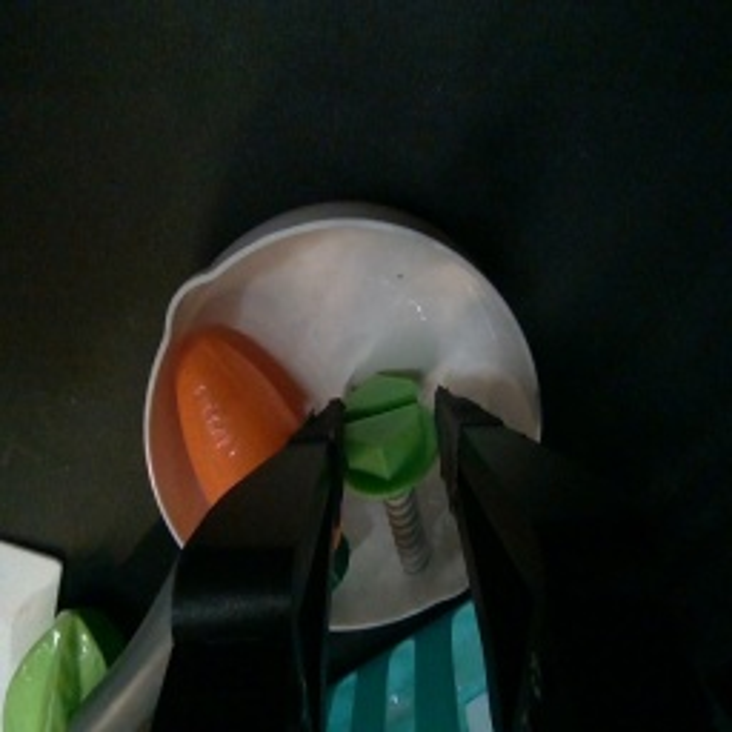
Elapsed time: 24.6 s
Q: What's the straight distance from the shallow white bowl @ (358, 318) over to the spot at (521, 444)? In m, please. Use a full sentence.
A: The real-world distance between the shallow white bowl @ (358, 318) and the spot at (521, 444) is approximately 0.054 m.
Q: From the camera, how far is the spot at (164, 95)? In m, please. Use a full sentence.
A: Measured from the camera, the spot at (164, 95) is 0.114 m away.
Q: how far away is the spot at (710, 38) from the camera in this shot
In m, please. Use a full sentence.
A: The spot at (710, 38) appears at a camera distance of 0.115 m.
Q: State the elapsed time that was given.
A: The elapsed time is 24.6 s.
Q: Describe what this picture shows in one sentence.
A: A dark two-fingered gripper is positioned around a green object with a ridged stem, above a white bowl that also holds an orange, carrot-like object.
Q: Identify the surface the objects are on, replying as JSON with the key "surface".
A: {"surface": "dark, nearly black surface"}
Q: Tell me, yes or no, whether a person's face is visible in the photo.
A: No, there isn't one.
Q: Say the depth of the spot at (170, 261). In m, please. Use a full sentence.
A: Along the camera's viewing axis, the spot at (170, 261) is 0.131 m out.
